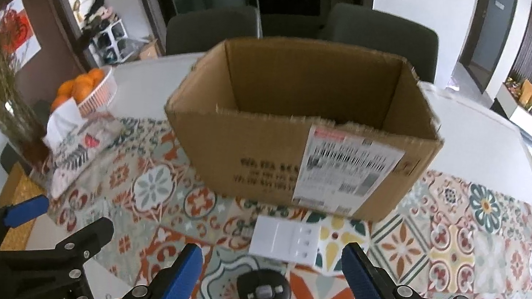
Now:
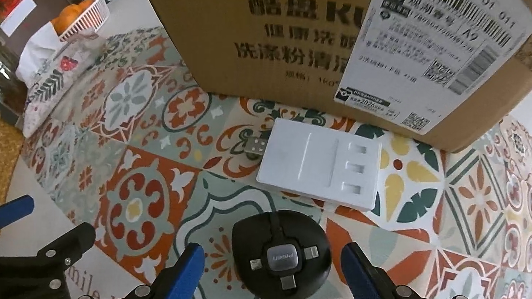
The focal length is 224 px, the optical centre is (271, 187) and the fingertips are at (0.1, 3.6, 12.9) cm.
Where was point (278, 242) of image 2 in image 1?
[262, 284]
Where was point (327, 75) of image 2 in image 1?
[285, 191]
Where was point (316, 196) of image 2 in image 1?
[283, 259]
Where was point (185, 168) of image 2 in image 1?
[204, 243]
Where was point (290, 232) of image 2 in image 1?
[268, 279]
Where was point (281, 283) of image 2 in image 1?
out of view
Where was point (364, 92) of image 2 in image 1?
[308, 198]
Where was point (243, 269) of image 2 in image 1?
out of view
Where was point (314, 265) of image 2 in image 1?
[282, 295]
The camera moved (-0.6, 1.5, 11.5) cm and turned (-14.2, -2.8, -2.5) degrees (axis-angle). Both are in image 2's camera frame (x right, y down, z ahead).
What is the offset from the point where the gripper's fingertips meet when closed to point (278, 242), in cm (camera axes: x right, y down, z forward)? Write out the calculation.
Match in image 1: (262, 284)
Lens distortion: too large to triangulate
Estimated depth ≈ 11.6 cm
Right of the camera = (x − centre x) × depth / focal length = (278 − 271) × 11.6 / 224 = 0.4 cm
Down from the camera = (y − centre y) × depth / focal length = (242 − 187) × 11.6 / 224 = 2.8 cm
From the fingertips = (right, down, depth) − fingertips = (0.4, 2.8, 11.6) − (0.1, 3.6, 12.9) = (0.3, -0.8, -1.3) cm
Between the fingers? maybe
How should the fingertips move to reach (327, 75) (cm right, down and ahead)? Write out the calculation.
Match in image 1: (285, 191)
Lens distortion: too large to triangulate
Estimated depth ≈ 12.1 cm
Right of the camera ≈ 3.4 cm
Down from the camera ≈ -6.8 cm
From the fingertips = (right, down, depth) − fingertips = (3.4, -6.8, 12.1) − (0.1, 3.6, 12.9) = (3.3, -10.4, -0.8) cm
Between the fingers? no
